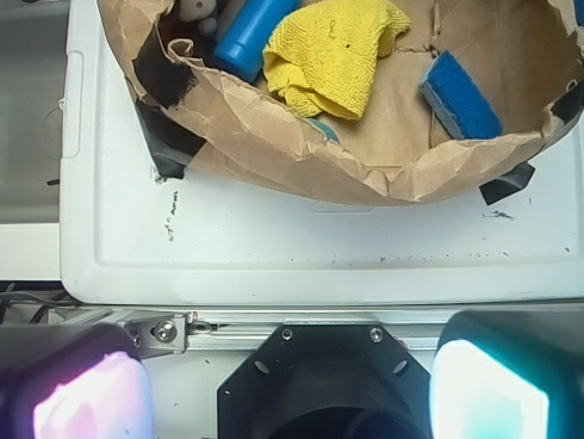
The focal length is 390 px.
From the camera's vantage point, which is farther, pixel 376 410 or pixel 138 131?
pixel 138 131

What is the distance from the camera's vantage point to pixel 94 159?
27.8 cm

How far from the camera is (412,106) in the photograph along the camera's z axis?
27.7 cm

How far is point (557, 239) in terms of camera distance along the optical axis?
0.921ft

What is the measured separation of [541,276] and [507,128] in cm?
10.8

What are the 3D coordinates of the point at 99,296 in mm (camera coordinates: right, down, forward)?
(-137, 55, 273)

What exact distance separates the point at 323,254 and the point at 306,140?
0.447 ft

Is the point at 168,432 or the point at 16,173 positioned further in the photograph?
the point at 16,173

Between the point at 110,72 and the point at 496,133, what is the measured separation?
27.6cm

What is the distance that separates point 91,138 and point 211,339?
0.555ft

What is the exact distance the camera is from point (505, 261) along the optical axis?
0.914 feet

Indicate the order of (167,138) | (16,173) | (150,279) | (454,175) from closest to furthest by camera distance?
1. (454,175)
2. (167,138)
3. (150,279)
4. (16,173)

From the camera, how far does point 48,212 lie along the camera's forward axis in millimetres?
297

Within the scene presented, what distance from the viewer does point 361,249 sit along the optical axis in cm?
27.8

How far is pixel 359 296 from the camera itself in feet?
0.904

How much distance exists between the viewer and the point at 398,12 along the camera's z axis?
26.3 centimetres

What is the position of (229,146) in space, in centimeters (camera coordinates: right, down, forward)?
(-2.8, -3.3, 17.7)

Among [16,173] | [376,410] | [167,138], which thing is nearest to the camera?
[376,410]

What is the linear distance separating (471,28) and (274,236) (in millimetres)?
208

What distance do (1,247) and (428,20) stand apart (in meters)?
0.373

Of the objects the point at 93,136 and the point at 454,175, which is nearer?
the point at 454,175

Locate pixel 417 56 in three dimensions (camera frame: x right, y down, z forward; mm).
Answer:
(91, -117, 279)

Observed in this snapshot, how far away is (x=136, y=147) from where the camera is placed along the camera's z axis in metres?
0.280
